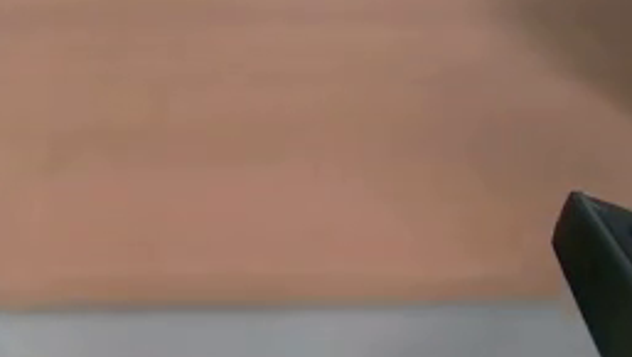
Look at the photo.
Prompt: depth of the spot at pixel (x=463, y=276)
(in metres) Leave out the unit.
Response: 0.370

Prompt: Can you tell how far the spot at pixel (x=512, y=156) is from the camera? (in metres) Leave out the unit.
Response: 0.447

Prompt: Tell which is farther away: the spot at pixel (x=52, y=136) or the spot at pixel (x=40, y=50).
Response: spot at pixel (x=40, y=50)

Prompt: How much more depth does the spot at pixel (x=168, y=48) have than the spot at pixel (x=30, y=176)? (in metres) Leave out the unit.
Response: 0.118

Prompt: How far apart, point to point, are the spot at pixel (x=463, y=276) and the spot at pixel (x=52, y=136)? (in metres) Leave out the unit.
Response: 0.232

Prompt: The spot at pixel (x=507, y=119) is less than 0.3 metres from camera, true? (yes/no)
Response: no

